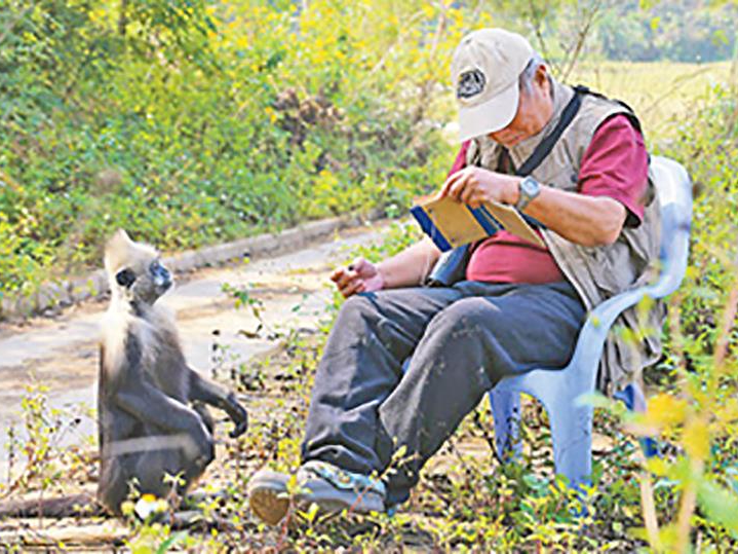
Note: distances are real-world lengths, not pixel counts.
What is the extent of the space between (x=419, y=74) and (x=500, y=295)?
13009 millimetres

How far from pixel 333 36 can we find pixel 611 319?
12.7 meters

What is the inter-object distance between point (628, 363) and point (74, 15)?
8483 millimetres

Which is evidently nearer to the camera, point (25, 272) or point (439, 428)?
point (439, 428)

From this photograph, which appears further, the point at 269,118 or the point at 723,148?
the point at 269,118

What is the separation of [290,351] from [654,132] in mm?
3431

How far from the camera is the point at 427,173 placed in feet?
48.7

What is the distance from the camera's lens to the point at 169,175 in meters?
11.1

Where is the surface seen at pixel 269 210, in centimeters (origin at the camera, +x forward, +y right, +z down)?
(1214, -96, -64)

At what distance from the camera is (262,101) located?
12.6 meters

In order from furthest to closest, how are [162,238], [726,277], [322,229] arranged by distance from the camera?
[322,229]
[162,238]
[726,277]

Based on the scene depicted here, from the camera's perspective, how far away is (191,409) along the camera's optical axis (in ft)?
12.6

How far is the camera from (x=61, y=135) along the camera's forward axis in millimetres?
10281

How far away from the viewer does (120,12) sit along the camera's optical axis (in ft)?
37.4

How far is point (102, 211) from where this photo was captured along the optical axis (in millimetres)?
9451

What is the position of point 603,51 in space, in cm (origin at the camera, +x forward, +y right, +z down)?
(1233, 230, -221)

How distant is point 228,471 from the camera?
4.41 m

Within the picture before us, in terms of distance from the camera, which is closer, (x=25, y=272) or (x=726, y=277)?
(x=726, y=277)

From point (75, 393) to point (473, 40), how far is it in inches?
119

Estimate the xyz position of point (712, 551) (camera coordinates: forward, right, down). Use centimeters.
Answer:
(216, 59, 47)

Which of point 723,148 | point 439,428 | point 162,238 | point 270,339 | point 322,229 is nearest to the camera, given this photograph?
point 439,428

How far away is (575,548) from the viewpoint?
131 inches

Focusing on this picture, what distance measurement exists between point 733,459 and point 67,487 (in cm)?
215
